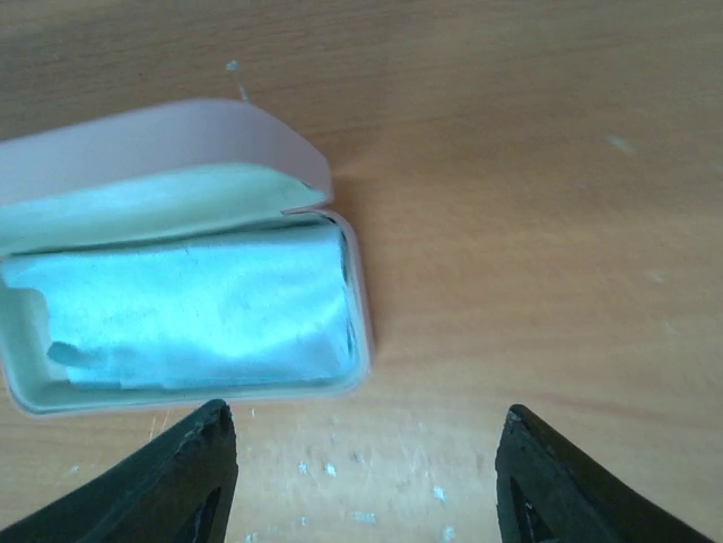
Between the surface at x=620, y=214 and the surface at x=43, y=416, the nearer to the camera turns out to be the surface at x=620, y=214.
Between the surface at x=52, y=387 and the surface at x=636, y=405, the nearer to the camera turns out to be the surface at x=636, y=405.
The surface at x=698, y=53 is at a depth of 138 mm.
The z-distance from the camera to the surface at x=689, y=472 is 156 mm.
